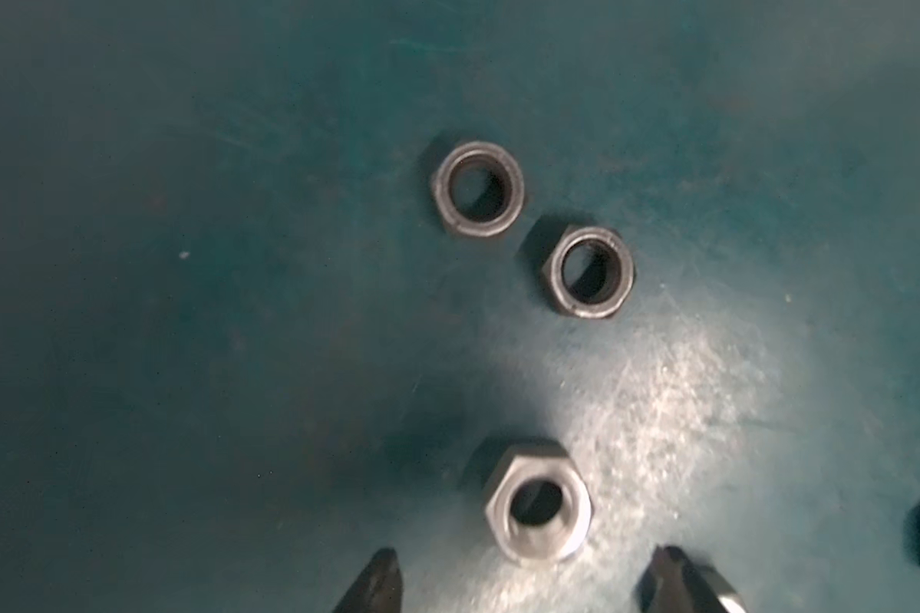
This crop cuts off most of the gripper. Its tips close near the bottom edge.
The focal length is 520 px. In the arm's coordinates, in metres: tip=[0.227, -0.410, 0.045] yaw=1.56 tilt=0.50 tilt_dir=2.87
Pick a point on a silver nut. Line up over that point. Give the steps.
Silver nut: at (537, 503)
Going straight down, the gripper lands at: (506, 528)
Error right in the image ≈ 0.008 m
Error up in the image ≈ 0.003 m
Image right, in the arm's axes = (cos(yaw), sin(yaw)) = (cos(1.56), sin(1.56)) = (0.011, 1.000)
Image up, in the arm's axes = (-sin(yaw), cos(yaw)) = (-1.000, 0.011)
Move = error right * image right + error up * image up = 0.008 * (0.011, 1.000) + 0.003 * (-1.000, 0.011) = (-0.003, 0.008) m
New position = tip + move = (0.227, -0.410) + (-0.003, 0.008) = (0.224, -0.402) m
Distance to move = sqrt((-0.003)^2 + 0.008^2) = 0.009 m
Lined up already (within 0.02 m)? 0.009 < 0.02, so yes
